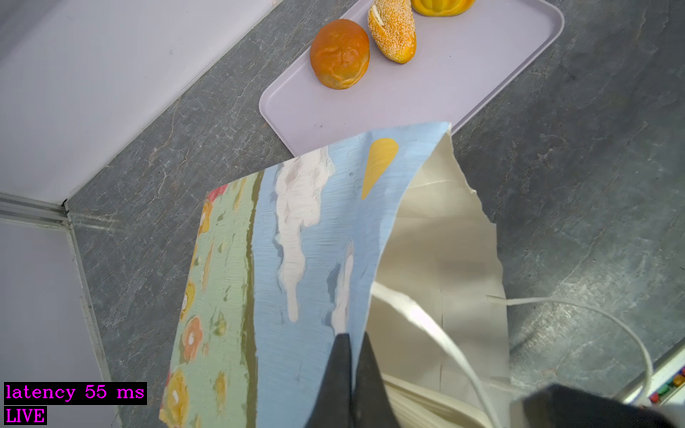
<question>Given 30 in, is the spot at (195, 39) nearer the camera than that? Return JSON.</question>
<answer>{"result": true}</answer>
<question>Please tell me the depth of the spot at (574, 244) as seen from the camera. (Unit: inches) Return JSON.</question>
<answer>{"result_in": 10.3}</answer>
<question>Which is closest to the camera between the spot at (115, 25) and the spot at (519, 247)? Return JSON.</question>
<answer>{"result": "spot at (519, 247)"}</answer>
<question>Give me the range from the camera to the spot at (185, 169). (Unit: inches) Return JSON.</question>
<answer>{"result_in": 16.7}</answer>
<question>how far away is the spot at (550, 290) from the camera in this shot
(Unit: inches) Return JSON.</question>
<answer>{"result_in": 10.2}</answer>
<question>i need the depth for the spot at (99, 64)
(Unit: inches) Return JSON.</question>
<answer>{"result_in": 15.7}</answer>
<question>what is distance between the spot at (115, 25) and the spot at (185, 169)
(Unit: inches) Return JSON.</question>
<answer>{"result_in": 9.0}</answer>
